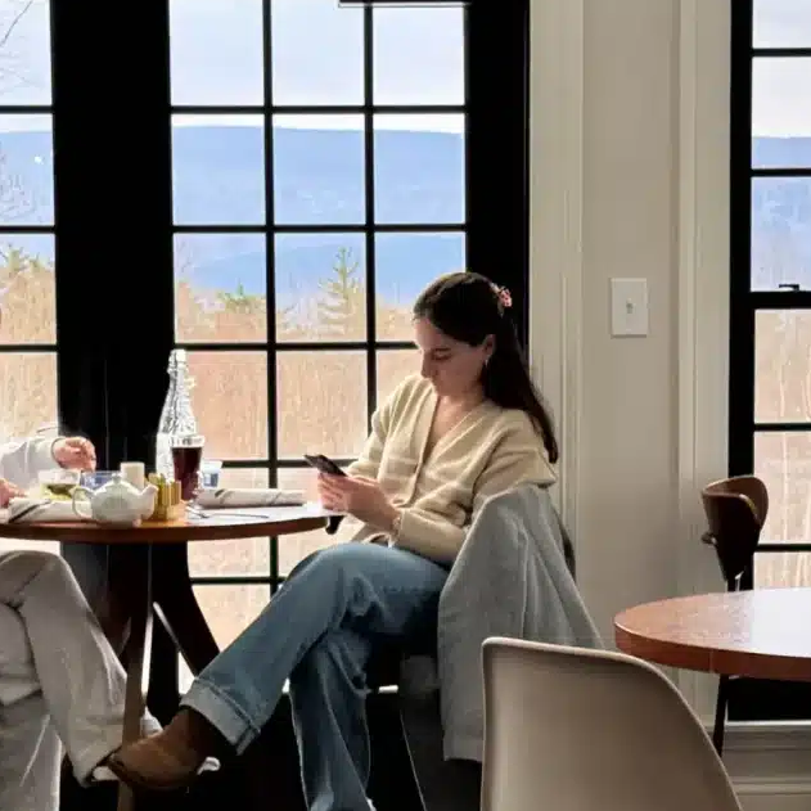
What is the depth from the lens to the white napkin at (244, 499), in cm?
390.0
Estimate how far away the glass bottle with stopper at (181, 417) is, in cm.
400.0
